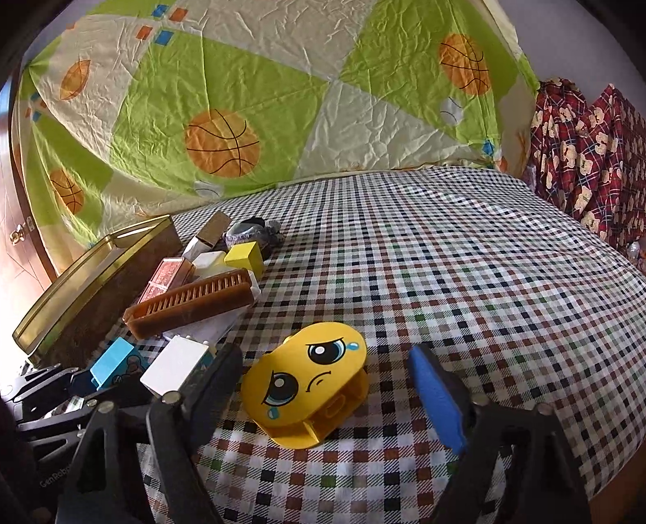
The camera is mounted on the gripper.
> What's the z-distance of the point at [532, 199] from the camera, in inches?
Approximately 12.5 inches.
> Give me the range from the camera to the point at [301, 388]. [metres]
Approximately 0.091 metres.
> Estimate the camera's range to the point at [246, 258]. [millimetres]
Approximately 206 millimetres.
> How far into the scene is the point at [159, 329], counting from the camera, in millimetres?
Approximately 136 millimetres.
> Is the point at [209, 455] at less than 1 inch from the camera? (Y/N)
N.
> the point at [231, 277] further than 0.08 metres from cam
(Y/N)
Y.
